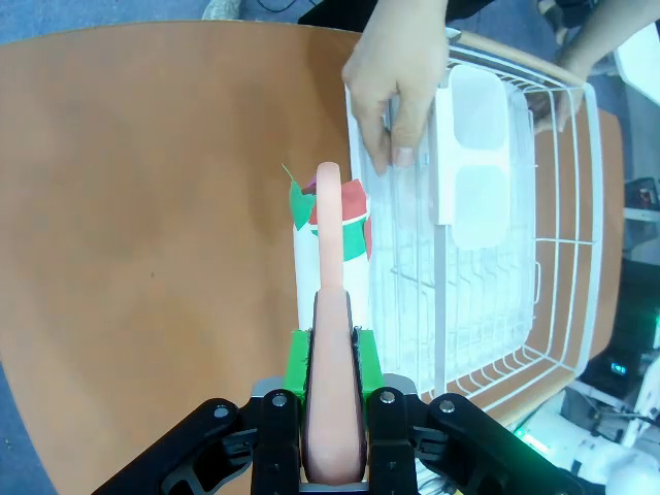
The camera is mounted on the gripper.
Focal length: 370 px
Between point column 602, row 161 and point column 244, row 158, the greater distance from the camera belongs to point column 602, row 161.
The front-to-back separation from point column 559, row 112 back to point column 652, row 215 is 0.834 m.
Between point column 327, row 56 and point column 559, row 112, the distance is 0.326 m.
